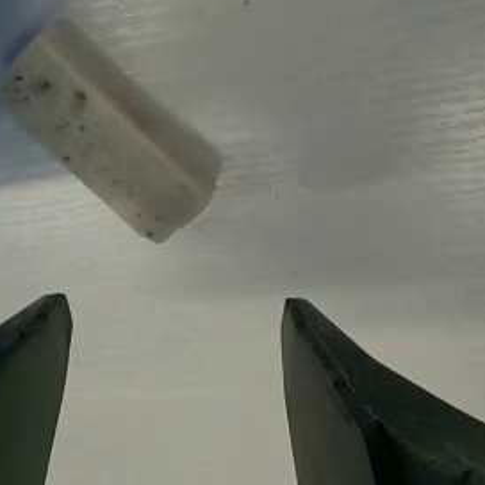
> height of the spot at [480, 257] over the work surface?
0.0cm
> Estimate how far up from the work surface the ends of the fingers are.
3.5cm
